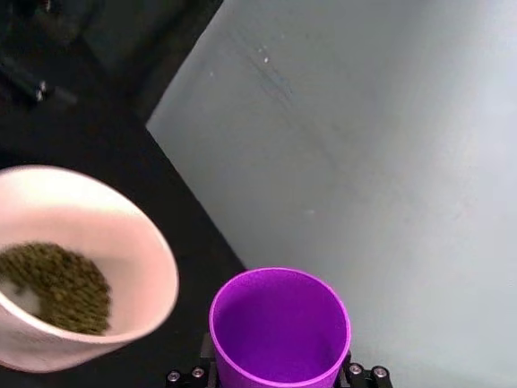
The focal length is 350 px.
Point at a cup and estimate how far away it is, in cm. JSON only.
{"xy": [30, 203], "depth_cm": 24.1}
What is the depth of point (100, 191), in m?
0.27
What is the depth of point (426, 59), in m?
0.64
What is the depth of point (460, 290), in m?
0.64
